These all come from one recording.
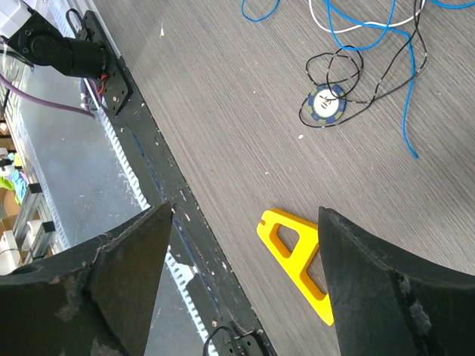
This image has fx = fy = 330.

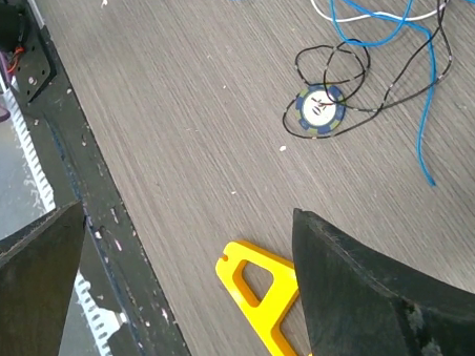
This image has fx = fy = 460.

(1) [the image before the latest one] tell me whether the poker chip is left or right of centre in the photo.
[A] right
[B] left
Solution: [A]
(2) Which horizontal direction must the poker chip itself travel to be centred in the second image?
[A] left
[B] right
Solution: [A]
